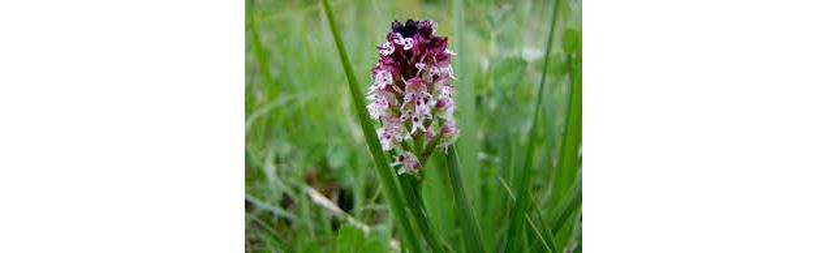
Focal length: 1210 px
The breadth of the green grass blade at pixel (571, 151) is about 0.5 centimeters.
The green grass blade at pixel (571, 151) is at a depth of 35.1 centimeters.
